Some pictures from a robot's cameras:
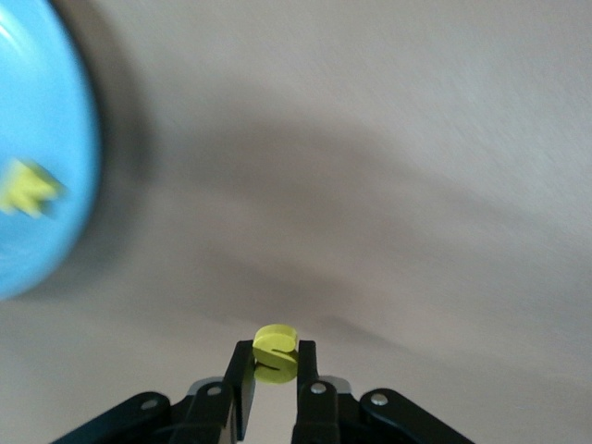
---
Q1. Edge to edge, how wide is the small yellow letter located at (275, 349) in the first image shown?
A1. 1.8 centimeters

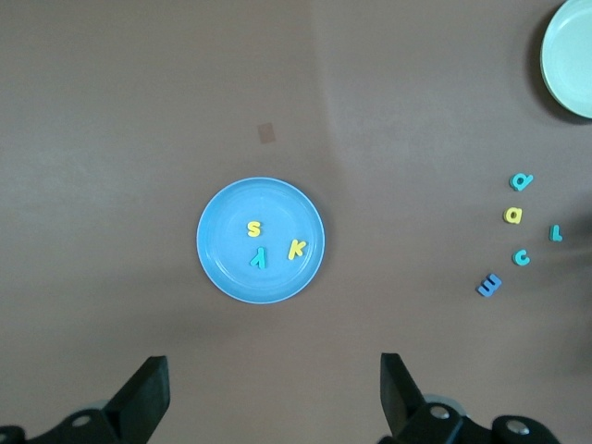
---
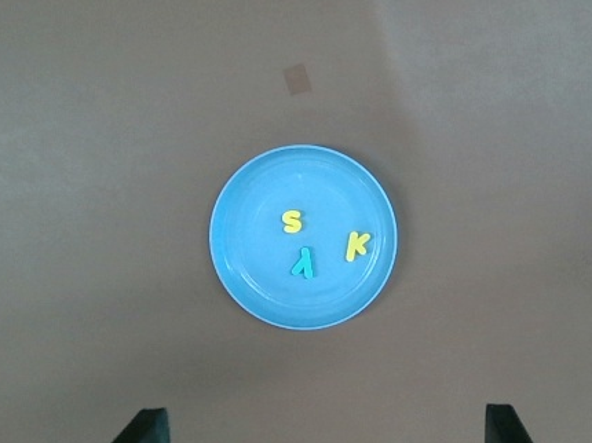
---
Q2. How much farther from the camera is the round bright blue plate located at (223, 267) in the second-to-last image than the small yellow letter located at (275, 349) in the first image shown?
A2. 42.7 centimeters

